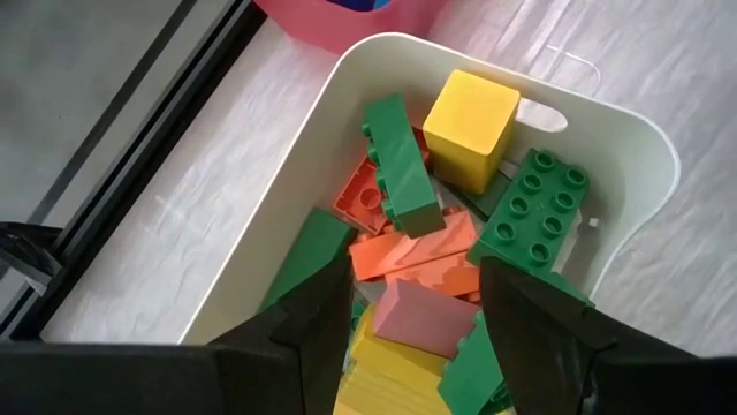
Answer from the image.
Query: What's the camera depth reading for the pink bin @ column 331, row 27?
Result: It's about 8.7 inches away.
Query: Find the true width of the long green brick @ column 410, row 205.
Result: roughly 0.8 inches
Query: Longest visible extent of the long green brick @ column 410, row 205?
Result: Approximately 2.7 inches.
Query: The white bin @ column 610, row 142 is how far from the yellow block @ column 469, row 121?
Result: Roughly 2.2 inches in a straight line.
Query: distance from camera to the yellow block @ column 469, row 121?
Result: The yellow block @ column 469, row 121 sits about 5.9 inches away.
